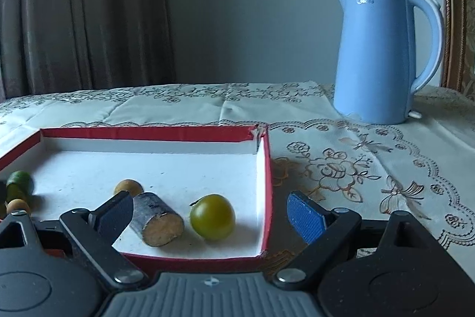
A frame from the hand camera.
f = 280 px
[request] How much jaw opening does the green fruit at (212, 213) require? In inches, please.
[reply] 1.4 inches
